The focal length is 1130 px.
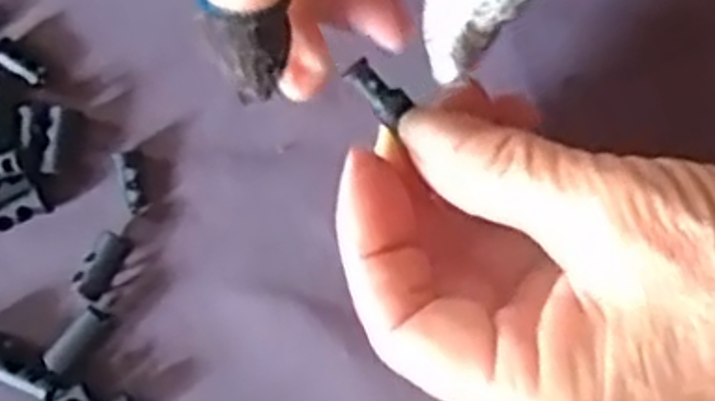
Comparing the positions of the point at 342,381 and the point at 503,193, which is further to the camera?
the point at 342,381

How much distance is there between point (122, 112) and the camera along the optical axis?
318 mm

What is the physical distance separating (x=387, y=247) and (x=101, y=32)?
0.378ft

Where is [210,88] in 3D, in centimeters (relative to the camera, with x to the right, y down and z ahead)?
(-4.1, -3.1, 31.6)

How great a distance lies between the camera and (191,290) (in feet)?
1.014

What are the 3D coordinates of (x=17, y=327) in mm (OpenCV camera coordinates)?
(-91, 34, 311)

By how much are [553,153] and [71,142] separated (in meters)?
0.138

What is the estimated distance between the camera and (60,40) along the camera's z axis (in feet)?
1.059

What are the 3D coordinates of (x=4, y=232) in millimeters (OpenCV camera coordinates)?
(-96, 9, 314)

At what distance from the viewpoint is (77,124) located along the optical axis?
31.3 cm

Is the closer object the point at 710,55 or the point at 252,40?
the point at 252,40

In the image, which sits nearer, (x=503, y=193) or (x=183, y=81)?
(x=503, y=193)

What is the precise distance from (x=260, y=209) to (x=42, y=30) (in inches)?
3.20

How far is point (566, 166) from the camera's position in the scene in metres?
0.241

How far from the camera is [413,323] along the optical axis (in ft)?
0.827

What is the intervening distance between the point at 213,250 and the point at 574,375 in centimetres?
11.4

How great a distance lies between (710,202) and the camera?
0.231 m

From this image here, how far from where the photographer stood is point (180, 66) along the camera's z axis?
0.318m

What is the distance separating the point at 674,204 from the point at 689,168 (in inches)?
0.40

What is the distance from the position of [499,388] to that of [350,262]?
4.5cm

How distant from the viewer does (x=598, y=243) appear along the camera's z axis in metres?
0.236
